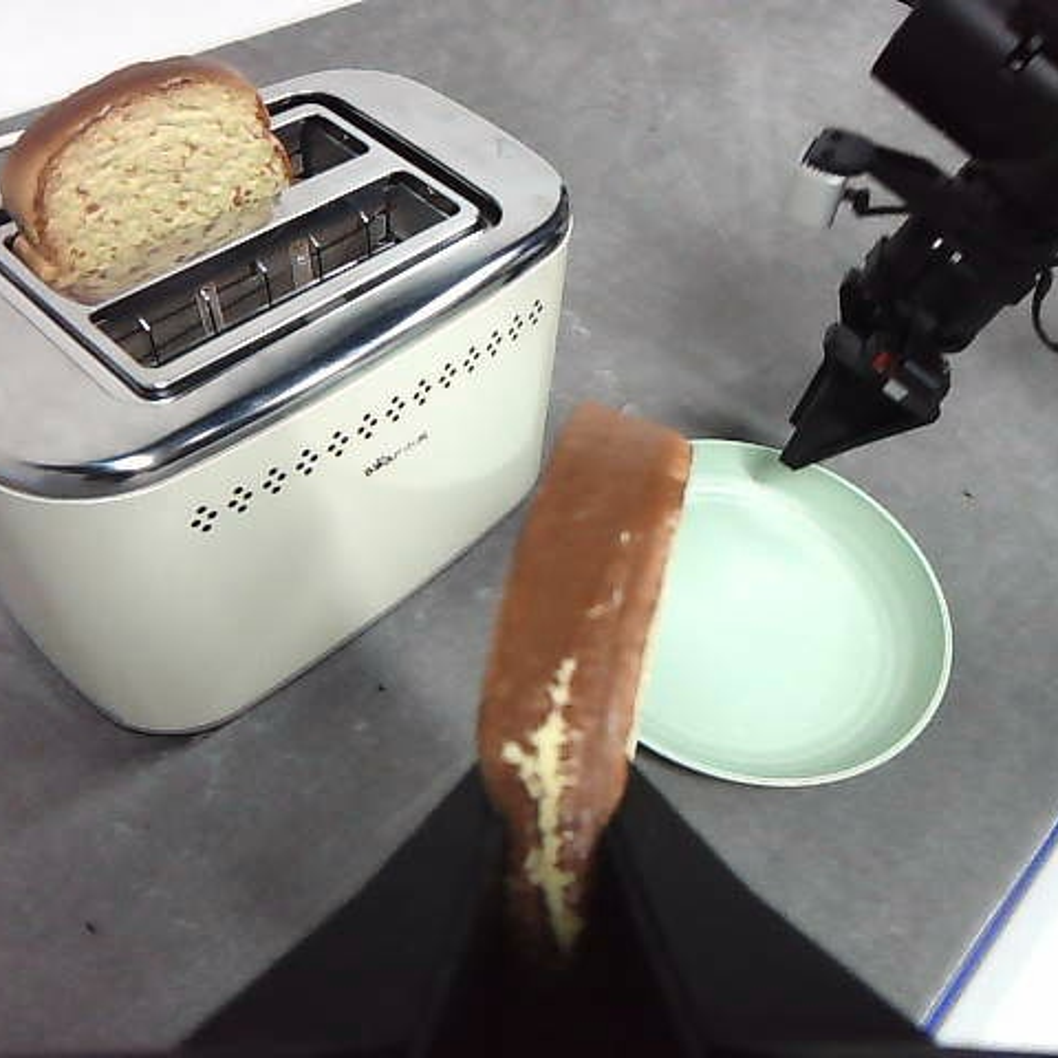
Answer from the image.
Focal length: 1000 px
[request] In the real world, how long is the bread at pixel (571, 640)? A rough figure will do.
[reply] 0.05 metres end to end.
